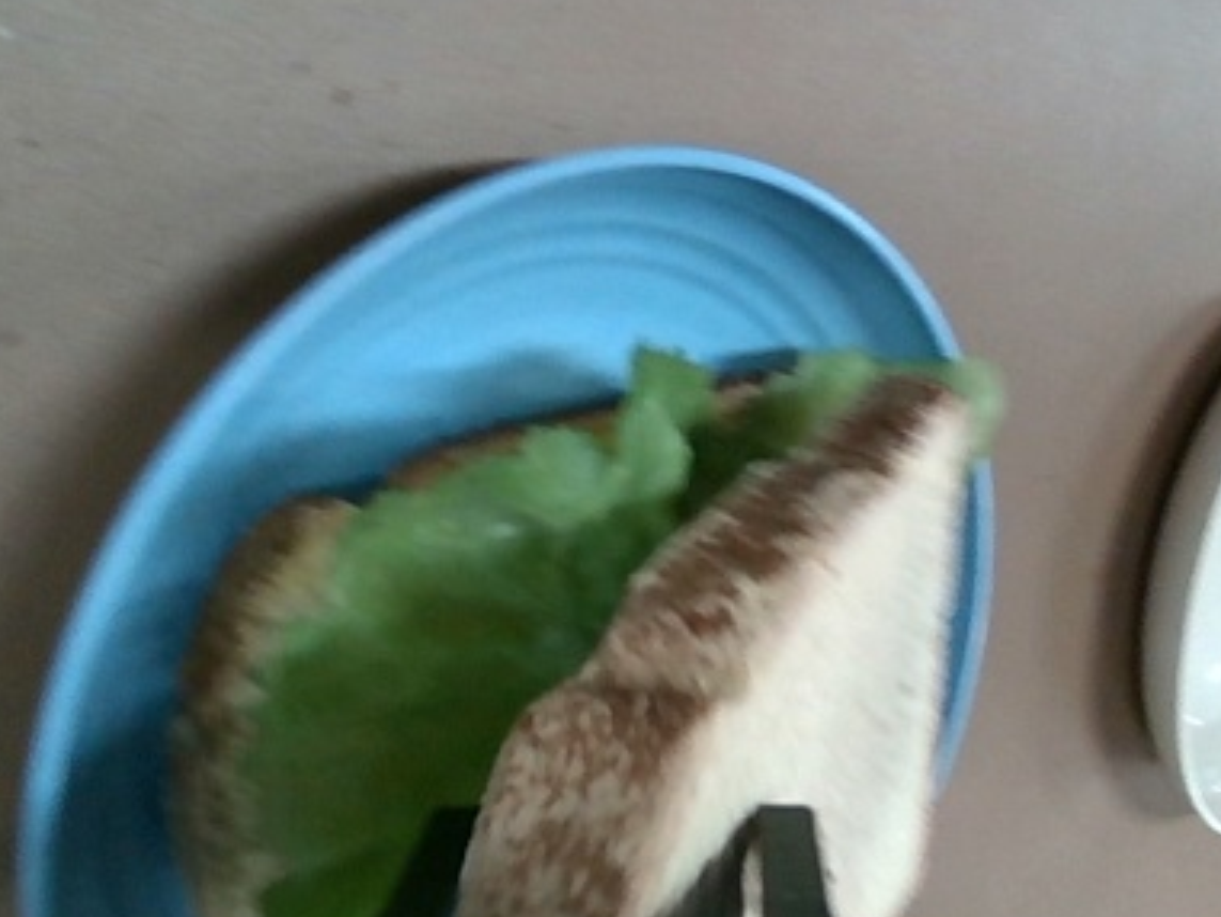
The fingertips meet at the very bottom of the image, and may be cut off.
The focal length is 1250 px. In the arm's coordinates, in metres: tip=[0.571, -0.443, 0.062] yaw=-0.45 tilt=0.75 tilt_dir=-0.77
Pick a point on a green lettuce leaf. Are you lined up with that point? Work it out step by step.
Green lettuce leaf: at (427, 671)
Going straight down, the gripper lands at: (627, 877)
Gap right in the image ≈ -0.008 m
Gap up in the image ≈ 0.018 m
Image right, in the arm's axes = (cos(yaw), sin(yaw)) = (cos(-0.45), sin(-0.45)) = (0.900, -0.435)
Image up, in the arm's axes = (-sin(yaw), cos(yaw)) = (0.435, 0.900)
Move = gap right × image right + gap up × image up = -0.008 × (0.900, -0.435) + 0.018 × (0.435, 0.900) = (0.001, 0.020) m
Target = tip + move = (0.571, -0.443) + (0.001, 0.020) = (0.572, -0.423) m
Distance to move = √(0.001² + 0.020²) = 0.02002 m
Lined up (within 0.02 m)? 0.02002 ≥ 0.02, so no
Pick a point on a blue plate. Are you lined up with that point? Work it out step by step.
Blue plate: at (475, 299)
Going straight down, the gripper lands at: (627, 877)
Gap right in the image ≈ 0.021 m, after correcting for the viewing angle (in raw pixels, the point is left of the landing spot)
Gap up in the image ≈ 0.065 m
Image right, in the arm's axes = (cos(yaw), sin(yaw)) = (cos(-0.45), sin(-0.45)) = (0.900, -0.435)
Image up, in the arm's axes = (-sin(yaw), cos(yaw)) = (0.435, 0.900)
Move = gap right × image right + gap up × image up = 0.021 × (0.900, -0.435) + 0.065 × (0.435, 0.900) = (0.047, 0.049) m
Target = tip + move = (0.571, -0.443) + (0.047, 0.049) = (0.618, -0.394) m
Distance to move = √(0.047² + 0.049²) = 0.068 m
Lined up (within 0.02 m)? 0.068 ≥ 0.02, so no
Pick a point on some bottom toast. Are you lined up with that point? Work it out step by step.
Bottom toast: at (225, 671)
Going straight down, the gripper lands at: (627, 877)
Gap right in the image ≈ -0.031 m
Gap up in the image ≈ 0.021 m
Image right, in the arm's axes = (cos(yaw), sin(yaw)) = (cos(-0.45), sin(-0.45)) = (0.900, -0.435)
Image up, in the arm's axes = (-sin(yaw), cos(yaw)) = (0.435, 0.900)
Move = gap right × image right + gap up × image up = -0.031 × (0.900, -0.435) + 0.021 × (0.435, 0.900) = (-0.019, 0.032) m
Target = tip + move = (0.571, -0.443) + (-0.019, 0.032) = (0.552, -0.411) m
Distance to move = √((-0.019)² + 0.032²) = 0.037 m
Lined up (within 0.02 m)? 0.037 ≥ 0.02, so no
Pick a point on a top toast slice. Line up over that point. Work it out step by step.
Top toast slice: at (777, 652)
Going straight down, the gripper lands at: (627, 877)
Gap right in the image ≈ 0.012 m
Gap up in the image ≈ 0.035 m
Image right, in the arm's axes = (cos(yaw), sin(yaw)) = (cos(-0.45), sin(-0.45)) = (0.900, -0.435)
Image up, in the arm's axes = (-sin(yaw), cos(yaw)) = (0.435, 0.900)
Move = gap right × image right + gap up × image up = 0.012 × (0.900, -0.435) + 0.035 × (0.435, 0.900) = (0.026, 0.026) m
Target = tip + move = (0.571, -0.443) + (0.026, 0.026) = (0.597, -0.417) m
Distance to move = √(0.026² + 0.026²) = 0.037 m
Lined up to begin with (within 0.02 m)? 0.037 ≥ 0.02, so no
